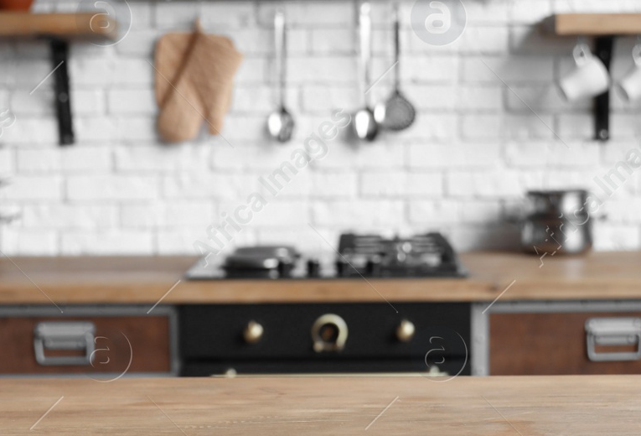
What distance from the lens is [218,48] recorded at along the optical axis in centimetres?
297

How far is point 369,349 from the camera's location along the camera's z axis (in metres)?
2.35

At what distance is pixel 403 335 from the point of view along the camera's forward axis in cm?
233

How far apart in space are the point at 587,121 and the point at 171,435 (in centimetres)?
238

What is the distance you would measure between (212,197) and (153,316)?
28.7 inches

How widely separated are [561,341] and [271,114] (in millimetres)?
1116

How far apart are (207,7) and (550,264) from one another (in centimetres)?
125

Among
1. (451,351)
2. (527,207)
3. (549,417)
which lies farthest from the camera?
(527,207)

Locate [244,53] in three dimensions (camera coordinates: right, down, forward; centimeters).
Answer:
(-23, -50, 300)

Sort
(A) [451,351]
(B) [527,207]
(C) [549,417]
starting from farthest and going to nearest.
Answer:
(B) [527,207] → (A) [451,351] → (C) [549,417]

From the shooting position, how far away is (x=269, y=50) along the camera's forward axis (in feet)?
9.85

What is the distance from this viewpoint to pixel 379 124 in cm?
300

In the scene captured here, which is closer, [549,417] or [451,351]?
[549,417]

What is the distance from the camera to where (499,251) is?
118 inches

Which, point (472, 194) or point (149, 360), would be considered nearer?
point (149, 360)

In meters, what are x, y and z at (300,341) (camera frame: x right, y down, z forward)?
(-0.05, 0.29, 2.34)

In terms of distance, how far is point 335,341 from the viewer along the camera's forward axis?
2341 millimetres

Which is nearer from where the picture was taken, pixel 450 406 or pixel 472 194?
pixel 450 406

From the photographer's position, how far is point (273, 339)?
7.69 feet

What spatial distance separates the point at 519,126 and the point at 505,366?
3.02 ft

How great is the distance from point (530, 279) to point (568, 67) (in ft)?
2.93

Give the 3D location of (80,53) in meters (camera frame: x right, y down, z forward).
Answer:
(-0.72, -0.50, 2.98)

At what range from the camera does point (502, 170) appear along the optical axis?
3.05 meters
